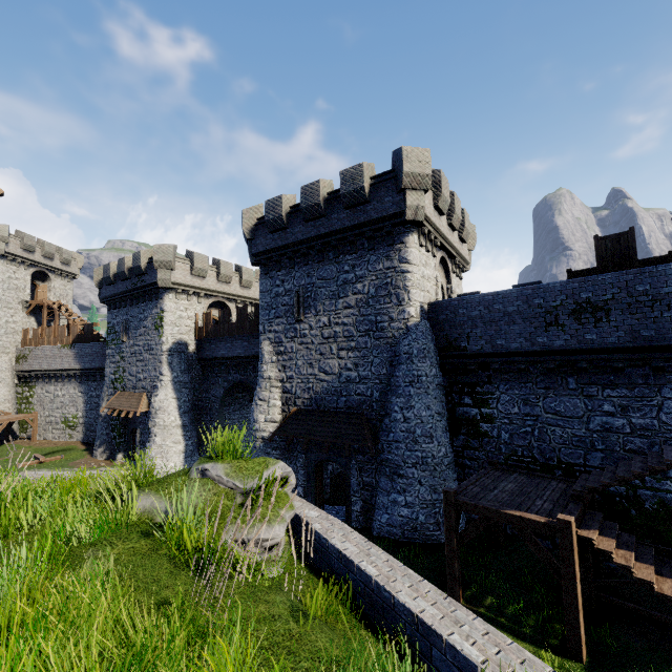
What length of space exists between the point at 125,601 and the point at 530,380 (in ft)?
46.8

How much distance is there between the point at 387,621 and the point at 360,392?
12287mm

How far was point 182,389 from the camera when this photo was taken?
26.3 m

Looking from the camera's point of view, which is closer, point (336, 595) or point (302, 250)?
point (336, 595)

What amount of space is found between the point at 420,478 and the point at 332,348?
7276 millimetres

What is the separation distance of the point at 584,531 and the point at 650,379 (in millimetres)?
6181

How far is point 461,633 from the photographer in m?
3.32

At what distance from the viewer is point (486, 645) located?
3174 millimetres

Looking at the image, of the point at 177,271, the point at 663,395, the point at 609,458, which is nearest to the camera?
the point at 663,395

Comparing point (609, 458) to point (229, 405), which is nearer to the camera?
point (609, 458)

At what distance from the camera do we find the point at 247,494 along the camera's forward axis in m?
6.04

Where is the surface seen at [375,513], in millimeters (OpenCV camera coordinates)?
(1736, 7846, 14812)

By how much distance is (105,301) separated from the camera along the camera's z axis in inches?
1209

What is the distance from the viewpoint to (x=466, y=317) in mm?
14945

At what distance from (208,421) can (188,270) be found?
12.4 meters

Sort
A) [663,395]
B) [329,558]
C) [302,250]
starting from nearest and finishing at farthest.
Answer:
[329,558] → [663,395] → [302,250]

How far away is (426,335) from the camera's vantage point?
49.2 ft

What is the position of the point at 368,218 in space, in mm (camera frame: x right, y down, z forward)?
(1521, -5561, 15961)

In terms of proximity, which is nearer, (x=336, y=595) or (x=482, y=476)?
(x=336, y=595)

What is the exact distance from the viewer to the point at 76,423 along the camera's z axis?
3469cm

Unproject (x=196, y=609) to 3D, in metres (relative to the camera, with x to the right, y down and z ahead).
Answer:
(-1.42, 2.80, 3.44)

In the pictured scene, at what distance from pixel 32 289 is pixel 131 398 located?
3116 cm

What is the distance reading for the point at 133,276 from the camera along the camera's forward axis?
27.9 meters
